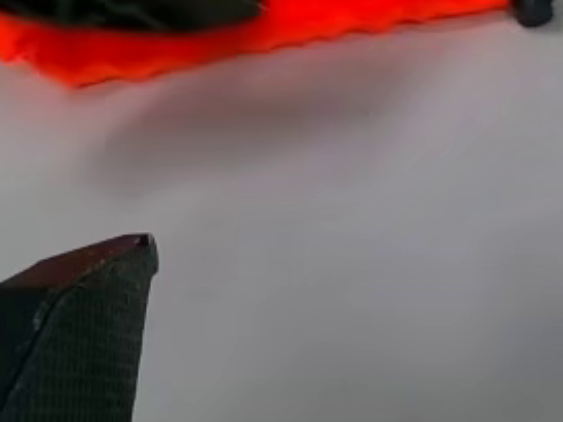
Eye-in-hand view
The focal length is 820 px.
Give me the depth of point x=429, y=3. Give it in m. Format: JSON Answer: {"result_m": 0.222}
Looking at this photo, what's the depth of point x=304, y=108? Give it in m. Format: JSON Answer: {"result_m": 0.203}
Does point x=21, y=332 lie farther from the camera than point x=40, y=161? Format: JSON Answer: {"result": false}
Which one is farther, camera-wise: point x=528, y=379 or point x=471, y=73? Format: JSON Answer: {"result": "point x=471, y=73"}
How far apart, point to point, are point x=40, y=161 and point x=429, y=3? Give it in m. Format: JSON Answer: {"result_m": 0.110}
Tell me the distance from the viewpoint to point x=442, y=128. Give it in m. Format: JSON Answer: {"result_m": 0.193}
